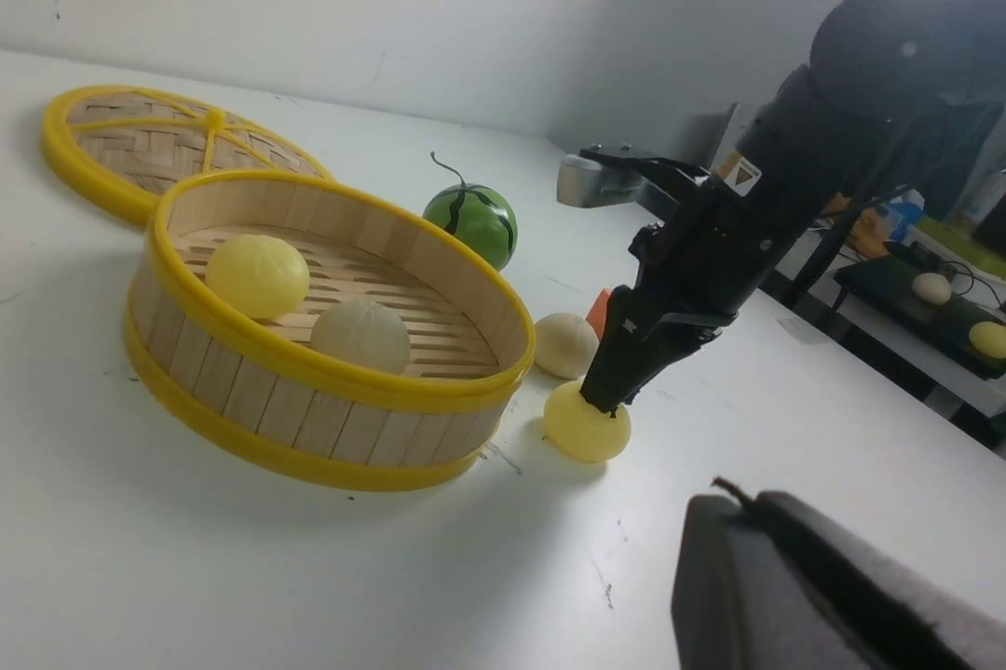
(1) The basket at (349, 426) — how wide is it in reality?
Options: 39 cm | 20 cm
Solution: 20 cm
